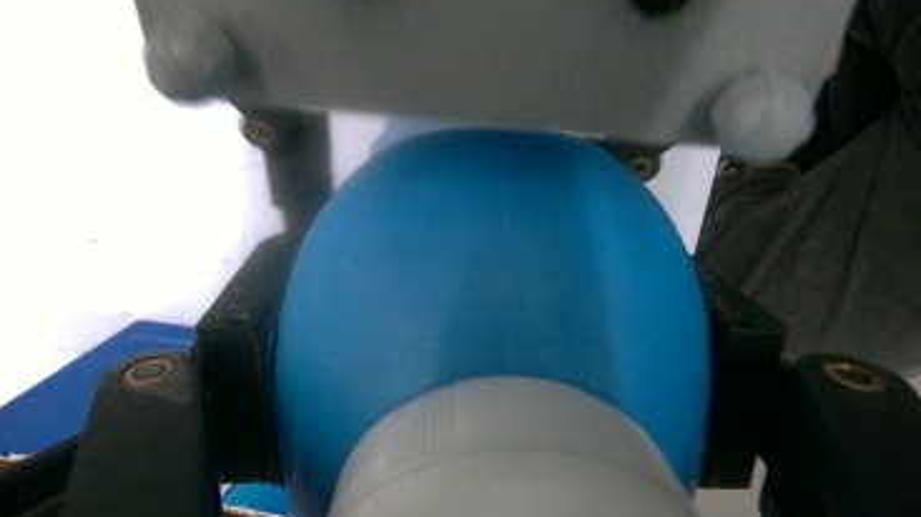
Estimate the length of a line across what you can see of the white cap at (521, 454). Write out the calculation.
Physical size ~ 3.2 cm
Endpoints: (352, 454), (661, 454)
Size in pixels = 661 - 352 = 309 px
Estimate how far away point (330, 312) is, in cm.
7.1
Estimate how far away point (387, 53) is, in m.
0.064
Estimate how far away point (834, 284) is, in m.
0.434
